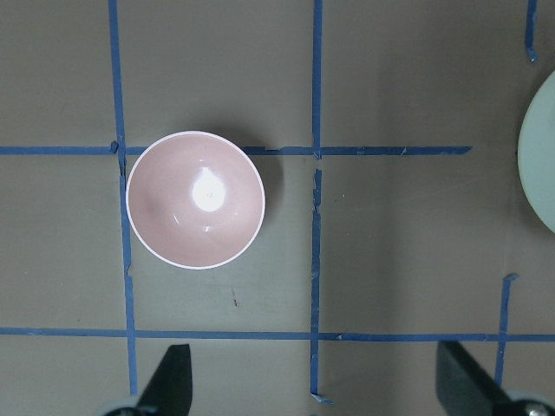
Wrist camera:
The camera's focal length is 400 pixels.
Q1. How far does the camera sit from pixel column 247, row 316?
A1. Approx. 520 mm.

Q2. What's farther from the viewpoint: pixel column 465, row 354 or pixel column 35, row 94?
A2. Pixel column 35, row 94.

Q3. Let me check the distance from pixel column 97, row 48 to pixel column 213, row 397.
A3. Approx. 466 mm.

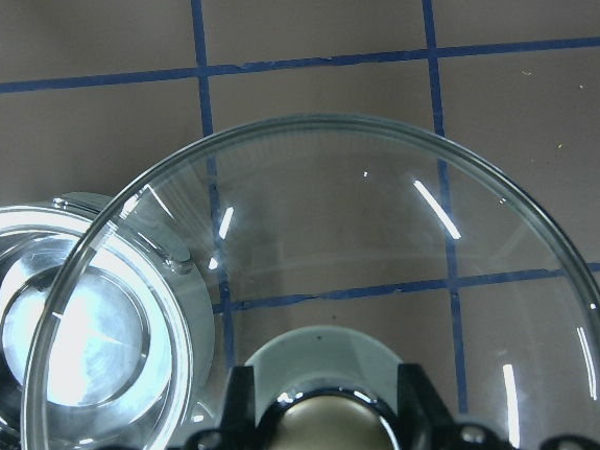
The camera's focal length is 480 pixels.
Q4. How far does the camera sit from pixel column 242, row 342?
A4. Approx. 487 mm.

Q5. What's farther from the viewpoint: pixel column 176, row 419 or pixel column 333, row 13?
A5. Pixel column 333, row 13.

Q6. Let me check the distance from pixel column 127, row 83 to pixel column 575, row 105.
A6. Approx. 460 mm.

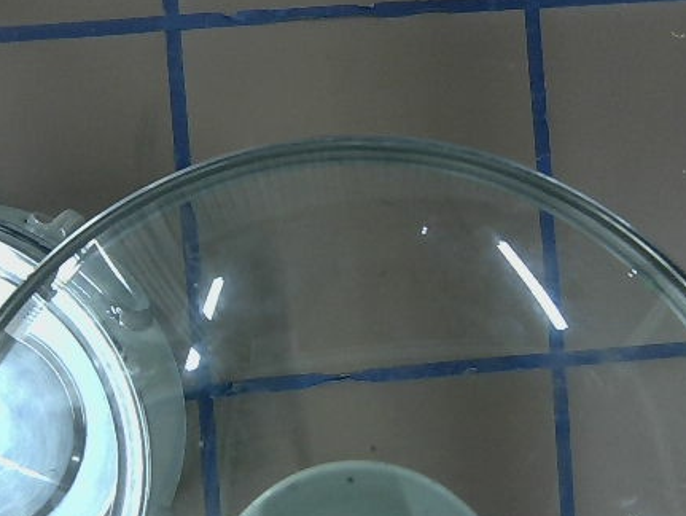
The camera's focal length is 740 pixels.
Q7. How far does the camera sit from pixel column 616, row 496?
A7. Approx. 494 mm.

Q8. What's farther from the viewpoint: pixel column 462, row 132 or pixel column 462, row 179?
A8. Pixel column 462, row 132.

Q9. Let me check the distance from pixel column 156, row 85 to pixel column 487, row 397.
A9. Approx. 295 mm.

